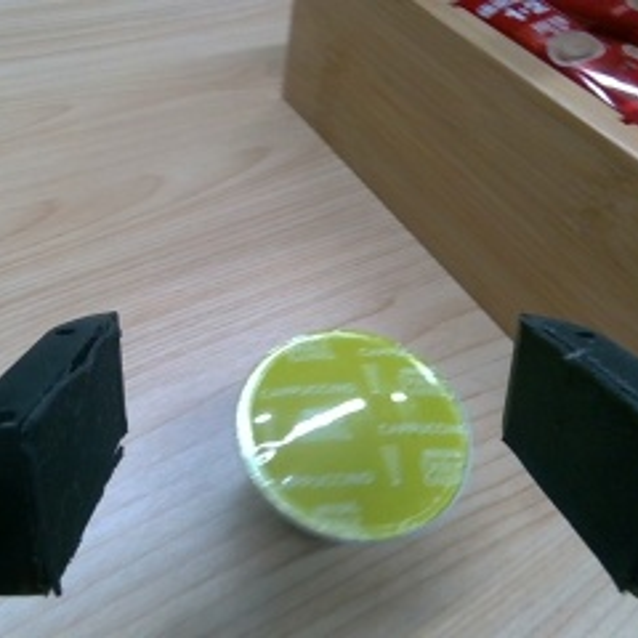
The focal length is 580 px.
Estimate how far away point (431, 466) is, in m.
0.125
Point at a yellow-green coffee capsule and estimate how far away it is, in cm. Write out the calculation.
Location: (352, 434)
Endpoints: (269, 354), (431, 516)
Apparent size = sqrt((431 - 269)**2 + (516 - 354)**2) = 229 px
Real size ~ 5.1 cm
Distance from the camera = focal length * real size / apparent size = 580 * 5.1 / 229 = 12.9 cm
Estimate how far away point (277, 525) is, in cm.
15.2
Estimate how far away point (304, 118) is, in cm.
26.6
